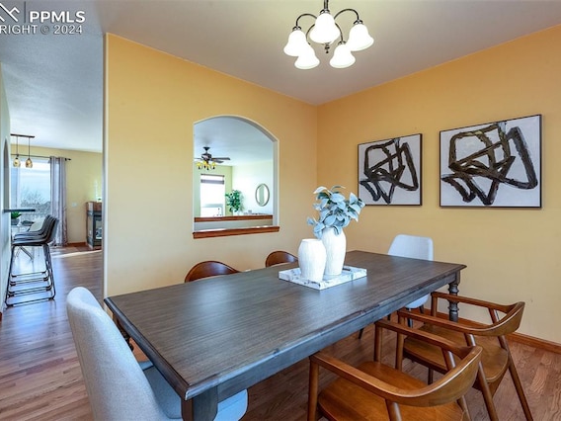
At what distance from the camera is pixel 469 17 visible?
82.8 inches

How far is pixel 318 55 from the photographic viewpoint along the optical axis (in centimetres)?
264

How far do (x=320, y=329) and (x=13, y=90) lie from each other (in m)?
4.50

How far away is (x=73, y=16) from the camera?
202 centimetres

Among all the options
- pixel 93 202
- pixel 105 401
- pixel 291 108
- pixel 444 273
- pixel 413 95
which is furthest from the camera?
pixel 93 202

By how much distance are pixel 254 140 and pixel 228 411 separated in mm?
5476

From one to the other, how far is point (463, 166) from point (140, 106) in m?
2.96

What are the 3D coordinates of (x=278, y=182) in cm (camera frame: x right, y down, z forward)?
(-3, -36, 359)

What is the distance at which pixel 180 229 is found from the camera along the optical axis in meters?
2.71

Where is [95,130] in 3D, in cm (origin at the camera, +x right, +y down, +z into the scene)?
(-347, -149, 526)

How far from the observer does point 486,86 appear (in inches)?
101

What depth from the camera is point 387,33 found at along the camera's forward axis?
2270 millimetres

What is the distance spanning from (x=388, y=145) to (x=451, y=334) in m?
2.10

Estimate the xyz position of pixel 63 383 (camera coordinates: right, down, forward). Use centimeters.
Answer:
(-140, 112, 182)

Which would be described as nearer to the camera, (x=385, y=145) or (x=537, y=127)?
(x=537, y=127)

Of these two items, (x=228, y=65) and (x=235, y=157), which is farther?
(x=235, y=157)

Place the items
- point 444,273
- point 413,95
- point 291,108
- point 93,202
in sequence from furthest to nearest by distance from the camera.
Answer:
point 93,202, point 291,108, point 413,95, point 444,273

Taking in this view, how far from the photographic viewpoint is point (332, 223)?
1.54 m

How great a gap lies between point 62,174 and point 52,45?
567 cm

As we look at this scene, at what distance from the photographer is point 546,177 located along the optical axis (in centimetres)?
226

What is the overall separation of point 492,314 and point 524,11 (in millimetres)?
2147

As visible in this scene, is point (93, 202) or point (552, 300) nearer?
point (552, 300)

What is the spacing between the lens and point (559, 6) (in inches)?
78.9
